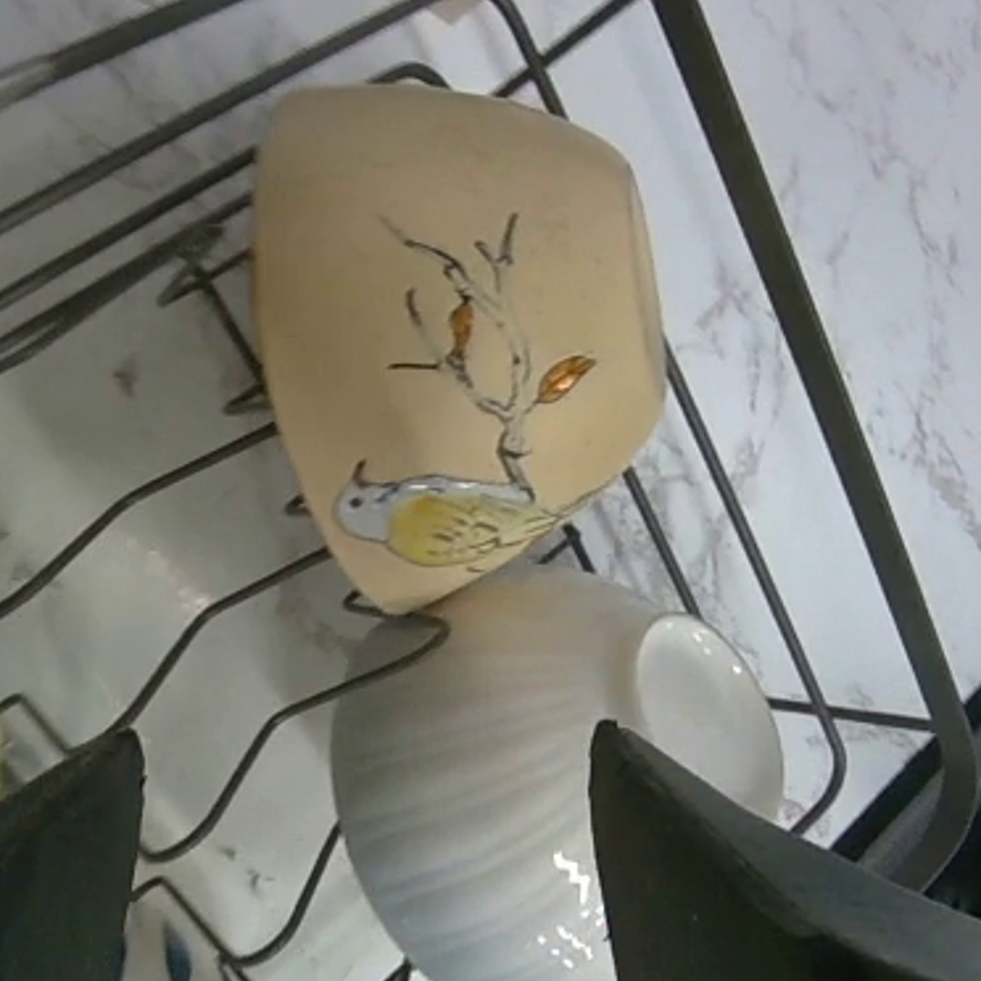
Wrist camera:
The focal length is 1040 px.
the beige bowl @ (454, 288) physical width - 7.5 cm
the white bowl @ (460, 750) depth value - 21.9 cm
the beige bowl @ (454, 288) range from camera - 18.0 cm
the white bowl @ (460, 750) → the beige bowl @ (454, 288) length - 9.4 cm
